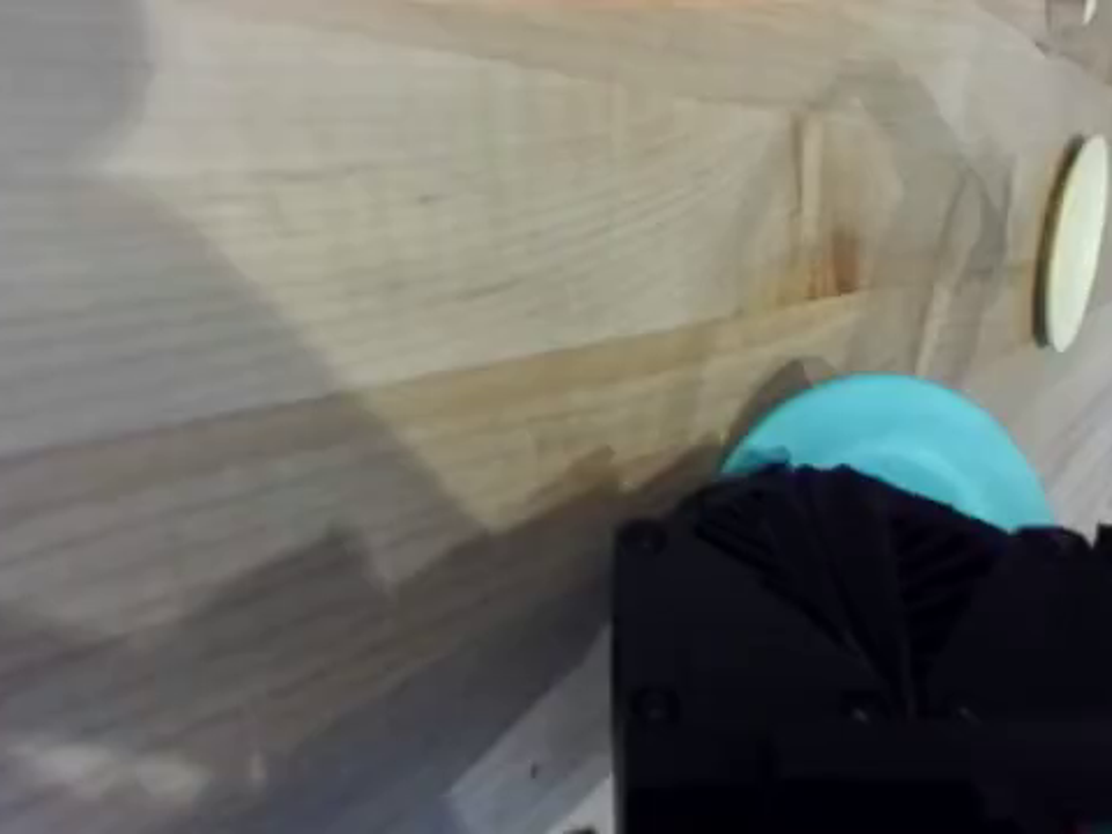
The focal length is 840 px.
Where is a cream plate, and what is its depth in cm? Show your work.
Position in the image: (1071, 239)
Edge pixels: (1054, 347), (1094, 138)
Size in the image = √((1094 - 1054)² + (347 - 138)²) = 213 px
Real size ≈ 11.0 cm
Distance from the camera = focal length × real size / size in the image = 840 × 11.0 / 213 = 43.4 cm
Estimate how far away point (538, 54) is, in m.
0.132
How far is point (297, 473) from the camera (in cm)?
11.3
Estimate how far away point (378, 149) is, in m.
0.113
